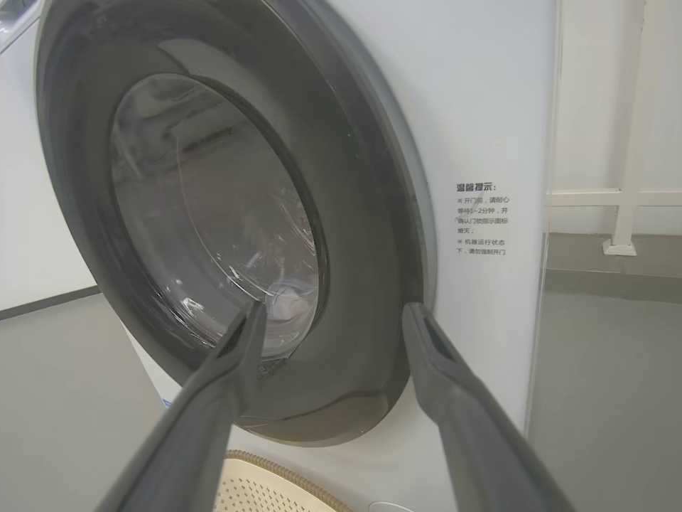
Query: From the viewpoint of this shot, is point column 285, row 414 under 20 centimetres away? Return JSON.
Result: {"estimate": false}
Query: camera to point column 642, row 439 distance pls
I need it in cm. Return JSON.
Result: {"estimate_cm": 56.7}
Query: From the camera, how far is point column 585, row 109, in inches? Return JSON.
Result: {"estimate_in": 39.6}
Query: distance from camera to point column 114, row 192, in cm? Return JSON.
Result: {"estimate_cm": 41.9}
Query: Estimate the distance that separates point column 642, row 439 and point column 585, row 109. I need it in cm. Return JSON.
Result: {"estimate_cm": 84.7}
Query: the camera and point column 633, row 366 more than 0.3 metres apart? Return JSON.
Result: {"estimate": true}
